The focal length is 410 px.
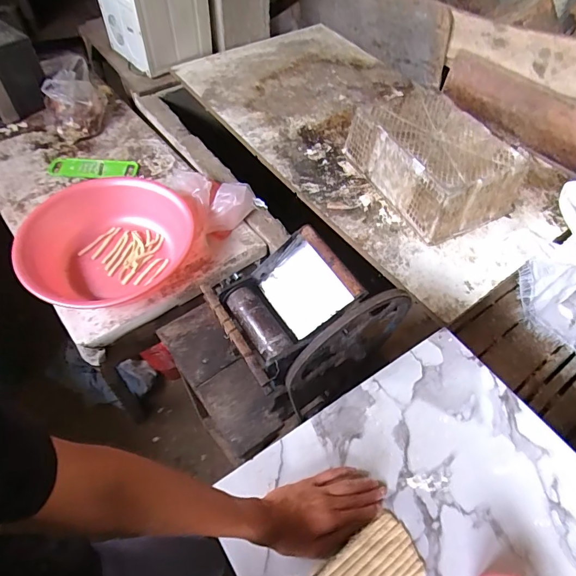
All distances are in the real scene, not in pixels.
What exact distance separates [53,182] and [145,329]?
571 millimetres

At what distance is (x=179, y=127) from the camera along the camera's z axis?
142.1 cm

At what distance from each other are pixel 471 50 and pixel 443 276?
3.080 ft

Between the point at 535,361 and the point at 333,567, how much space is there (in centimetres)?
89.3

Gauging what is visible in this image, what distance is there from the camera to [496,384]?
0.675m

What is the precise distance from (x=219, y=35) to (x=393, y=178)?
3.966 ft

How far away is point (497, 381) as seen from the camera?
681 millimetres

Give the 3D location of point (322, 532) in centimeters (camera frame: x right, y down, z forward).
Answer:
(4.2, 30.3, 50.6)

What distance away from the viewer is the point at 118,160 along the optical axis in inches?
50.75

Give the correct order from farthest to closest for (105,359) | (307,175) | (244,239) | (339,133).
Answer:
(339,133) > (307,175) > (244,239) > (105,359)

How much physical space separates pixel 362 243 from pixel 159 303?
0.562m

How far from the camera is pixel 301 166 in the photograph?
4.282 feet

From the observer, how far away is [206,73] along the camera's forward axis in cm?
158.8

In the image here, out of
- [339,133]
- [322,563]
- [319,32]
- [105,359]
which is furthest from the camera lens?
[319,32]

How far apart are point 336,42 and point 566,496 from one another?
189.3 cm

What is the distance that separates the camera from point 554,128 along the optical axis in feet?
4.460

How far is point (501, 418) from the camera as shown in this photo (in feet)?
2.108

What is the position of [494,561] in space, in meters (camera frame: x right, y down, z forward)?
(0.267, 0.354, 0.528)

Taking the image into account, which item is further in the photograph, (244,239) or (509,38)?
(509,38)

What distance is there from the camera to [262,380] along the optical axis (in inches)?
26.06

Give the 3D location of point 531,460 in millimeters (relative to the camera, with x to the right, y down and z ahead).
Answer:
(362, 257, 607)

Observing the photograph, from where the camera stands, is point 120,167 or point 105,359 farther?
point 120,167

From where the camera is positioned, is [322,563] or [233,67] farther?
[233,67]
